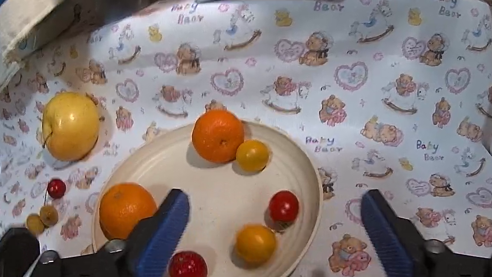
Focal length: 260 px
Which border of the frame, right or left, lies furthest from the white nursery-print cloth at pixel 393,90? Answer: left
If you kept only the pixel columns with index below width / 2, would the part of the white nursery-print cloth at pixel 393,90 still be visible? Answer: no
